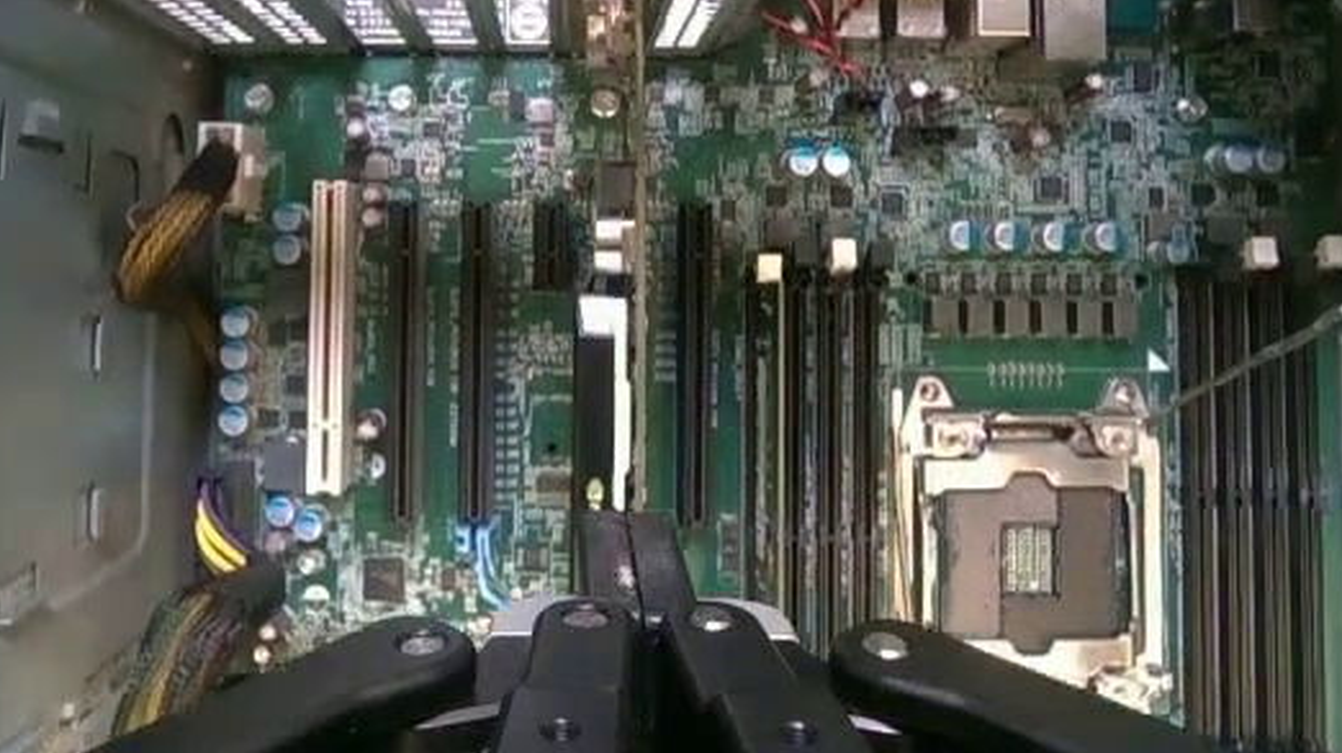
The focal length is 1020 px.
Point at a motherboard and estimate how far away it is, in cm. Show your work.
Pixel: (926, 265)
Endpoints: (220, 354), (1320, 370)
Apparent span = sqrt((1320 - 220)^2 + (370 - 354)^2) = 1100 px
True span: about 30.9 cm
Distance = focal length * true span / apparent span = 1020 * 30.9 / 1100 = 28.7 cm
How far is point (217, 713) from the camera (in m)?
0.09
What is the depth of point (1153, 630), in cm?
28.2
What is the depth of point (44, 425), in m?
0.21
